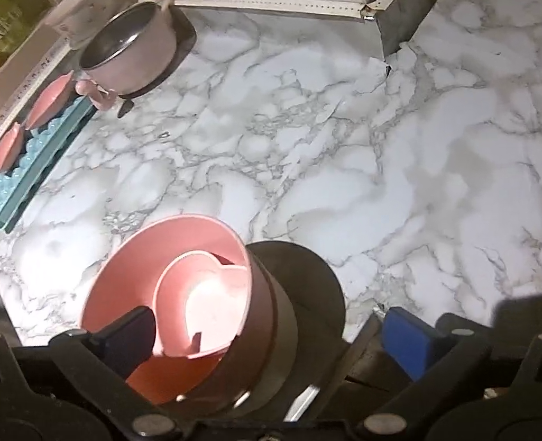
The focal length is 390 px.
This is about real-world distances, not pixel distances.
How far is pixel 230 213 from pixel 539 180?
24.4 cm

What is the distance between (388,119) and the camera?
0.307m

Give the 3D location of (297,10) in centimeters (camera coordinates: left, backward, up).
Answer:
(-2.5, -33.4, 19.7)

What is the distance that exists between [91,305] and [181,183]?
17.1cm

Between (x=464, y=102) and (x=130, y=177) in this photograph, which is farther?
(x=130, y=177)

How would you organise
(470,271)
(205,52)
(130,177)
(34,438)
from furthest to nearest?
1. (205,52)
2. (130,177)
3. (470,271)
4. (34,438)

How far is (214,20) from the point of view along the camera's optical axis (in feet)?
1.447

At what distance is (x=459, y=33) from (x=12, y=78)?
62.8 centimetres

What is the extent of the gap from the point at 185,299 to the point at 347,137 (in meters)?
0.179

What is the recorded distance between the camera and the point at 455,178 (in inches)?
10.33

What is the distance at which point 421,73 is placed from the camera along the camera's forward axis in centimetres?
31.6

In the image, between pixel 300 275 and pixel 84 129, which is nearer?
pixel 300 275

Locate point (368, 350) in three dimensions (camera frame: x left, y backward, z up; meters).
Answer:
(-0.061, -0.234, -0.082)

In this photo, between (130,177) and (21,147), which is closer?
(130,177)

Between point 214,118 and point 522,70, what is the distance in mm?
300

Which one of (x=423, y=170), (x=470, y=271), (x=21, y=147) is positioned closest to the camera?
(x=470, y=271)

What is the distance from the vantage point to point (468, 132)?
27.4 cm

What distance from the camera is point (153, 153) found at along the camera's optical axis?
40.4 centimetres

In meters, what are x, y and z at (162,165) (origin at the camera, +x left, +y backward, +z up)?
(0.110, -0.388, 0.055)

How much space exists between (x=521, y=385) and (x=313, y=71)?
1.154 feet

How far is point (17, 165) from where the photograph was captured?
498 millimetres

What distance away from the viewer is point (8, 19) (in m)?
0.461

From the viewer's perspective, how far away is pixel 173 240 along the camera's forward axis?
0.796ft
